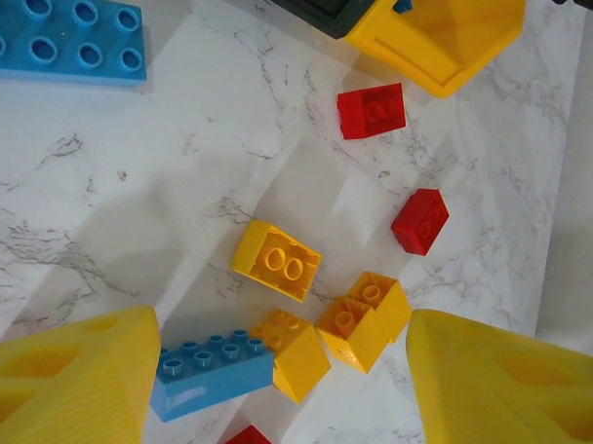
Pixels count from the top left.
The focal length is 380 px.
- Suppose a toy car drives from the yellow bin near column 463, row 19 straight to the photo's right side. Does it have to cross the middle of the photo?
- No
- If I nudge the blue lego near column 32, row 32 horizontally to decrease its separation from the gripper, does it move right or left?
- Right
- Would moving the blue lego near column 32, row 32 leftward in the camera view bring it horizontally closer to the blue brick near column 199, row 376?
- No
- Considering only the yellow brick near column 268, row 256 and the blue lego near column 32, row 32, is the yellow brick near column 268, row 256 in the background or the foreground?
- The background
